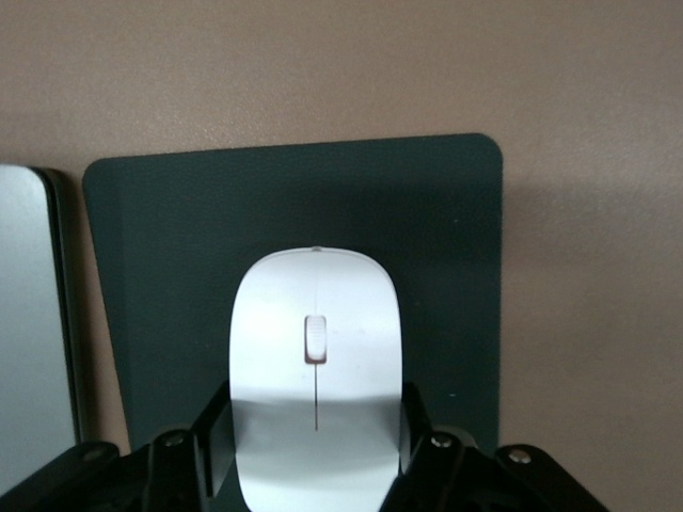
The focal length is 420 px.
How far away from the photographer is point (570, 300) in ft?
0.56

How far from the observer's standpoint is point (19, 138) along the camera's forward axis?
15.9cm

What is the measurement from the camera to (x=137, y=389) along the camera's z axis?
0.18m

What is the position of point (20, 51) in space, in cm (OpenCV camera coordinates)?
(-12.1, -7.8, 15.3)

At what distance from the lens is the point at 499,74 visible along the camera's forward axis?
0.15 metres

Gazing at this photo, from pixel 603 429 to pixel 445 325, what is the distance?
8.8 centimetres

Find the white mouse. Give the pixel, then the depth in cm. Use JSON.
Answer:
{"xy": [317, 364], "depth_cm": 13.6}

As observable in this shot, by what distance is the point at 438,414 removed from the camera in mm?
179

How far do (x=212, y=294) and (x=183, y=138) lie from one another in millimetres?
63

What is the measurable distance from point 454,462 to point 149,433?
140 millimetres

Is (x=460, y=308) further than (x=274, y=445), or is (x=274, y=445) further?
(x=460, y=308)

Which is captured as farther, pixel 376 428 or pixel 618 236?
pixel 618 236

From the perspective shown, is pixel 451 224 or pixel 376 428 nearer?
pixel 376 428

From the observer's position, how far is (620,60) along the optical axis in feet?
0.50

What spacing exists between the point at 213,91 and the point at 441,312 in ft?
0.41

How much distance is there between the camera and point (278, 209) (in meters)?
0.16

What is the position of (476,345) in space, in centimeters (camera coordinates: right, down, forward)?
(5.5, 3.6, 17.3)

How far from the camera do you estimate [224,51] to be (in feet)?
0.50
